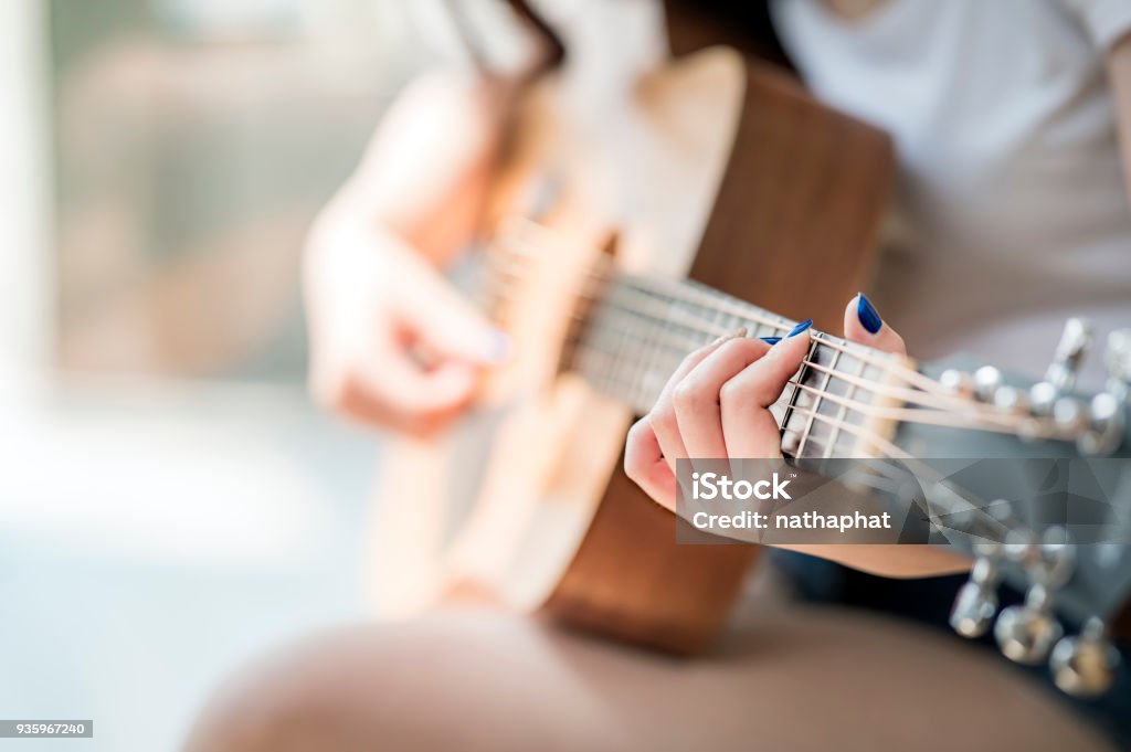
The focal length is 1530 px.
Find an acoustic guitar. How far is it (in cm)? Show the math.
Position in the image: (560, 414)
Endpoints: (487, 595), (772, 71)
Span in the image = √((772 − 487)² + (595 − 71)²) = 596 px
Actual span ≈ 39.3 cm
Depth = focal length × actual span / span in the image = 1530 × 39.3 / 596 = 100.9 cm
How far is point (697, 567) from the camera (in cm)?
91.6
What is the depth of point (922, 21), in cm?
95.2
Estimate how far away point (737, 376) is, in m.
0.65
